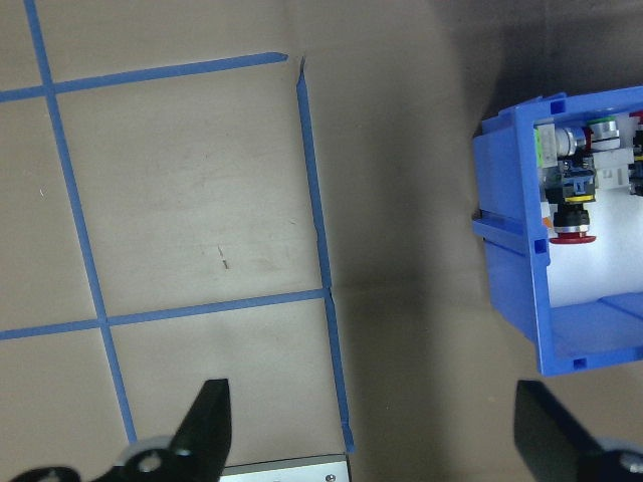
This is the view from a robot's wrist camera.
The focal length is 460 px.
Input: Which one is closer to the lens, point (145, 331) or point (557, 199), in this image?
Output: point (557, 199)
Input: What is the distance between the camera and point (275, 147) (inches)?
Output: ~18.0 inches
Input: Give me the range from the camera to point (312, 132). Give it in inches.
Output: ~17.9 inches
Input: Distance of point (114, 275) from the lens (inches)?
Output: ~18.9 inches
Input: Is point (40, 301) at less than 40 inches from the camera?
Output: yes
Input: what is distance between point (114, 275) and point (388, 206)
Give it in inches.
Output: ~11.4 inches
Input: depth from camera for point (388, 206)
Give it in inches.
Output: ~18.4 inches
